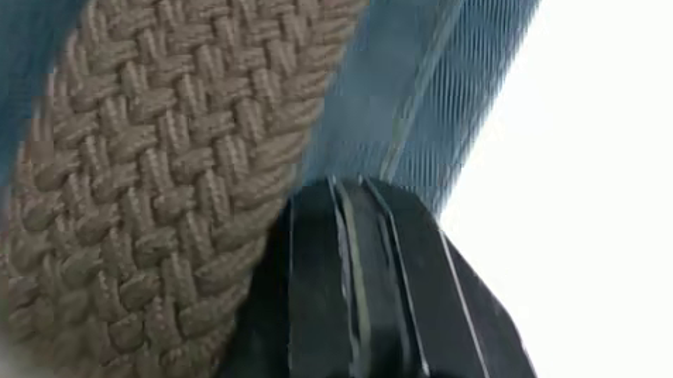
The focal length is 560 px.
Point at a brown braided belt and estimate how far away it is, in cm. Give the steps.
Pixel: (178, 110)
Edges: (73, 32), (310, 128)
Apparent span = sqrt((310 - 73)**2 + (128 - 32)**2) = 256 px
Physical span ~ 3.1 cm
Distance = focal length * physical span / apparent span = 560 * 3.1 / 256 = 6.8 cm
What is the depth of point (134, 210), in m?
0.059
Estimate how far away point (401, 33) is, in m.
0.105
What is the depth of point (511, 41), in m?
0.116
